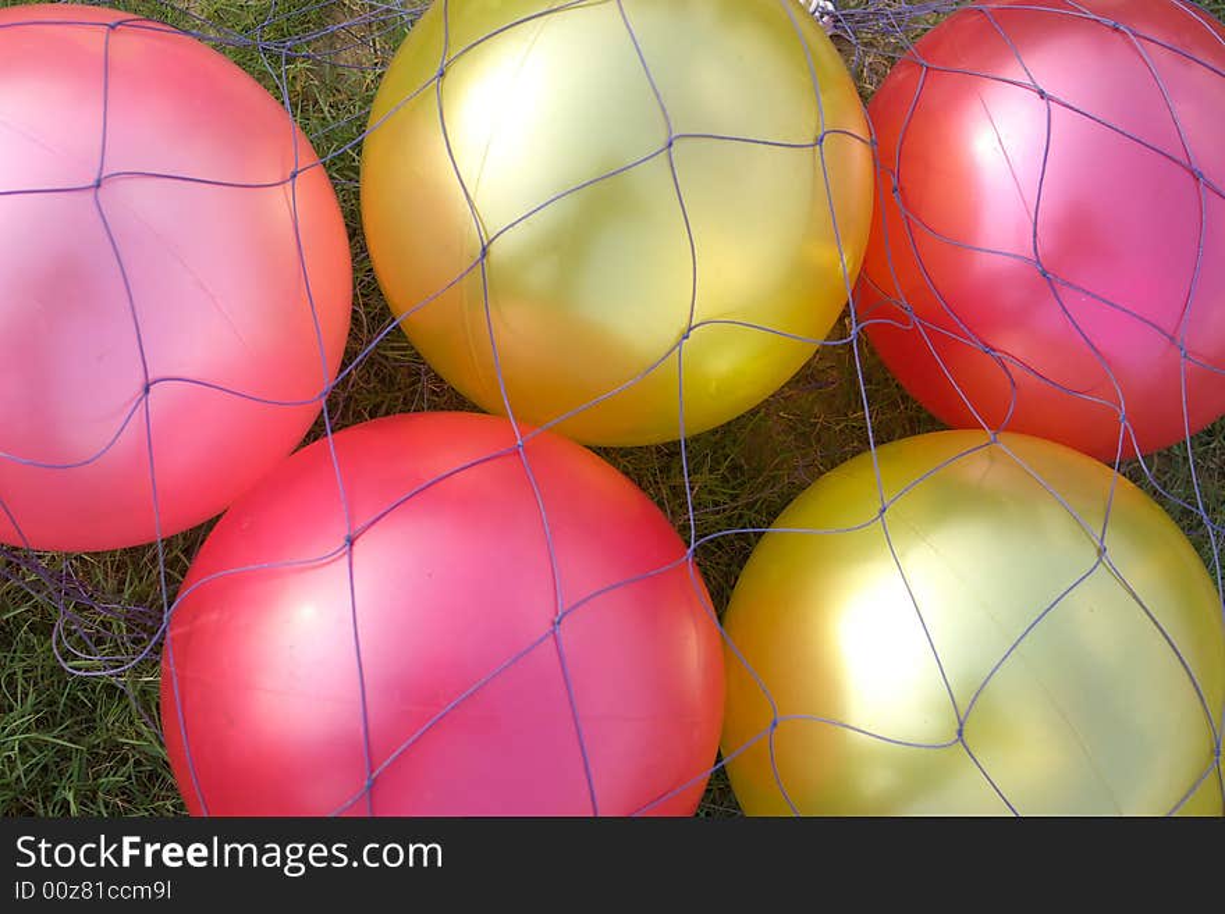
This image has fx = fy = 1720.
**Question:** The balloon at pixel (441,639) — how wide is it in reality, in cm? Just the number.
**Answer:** 22.0

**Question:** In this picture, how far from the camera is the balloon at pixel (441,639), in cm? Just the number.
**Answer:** 67.2

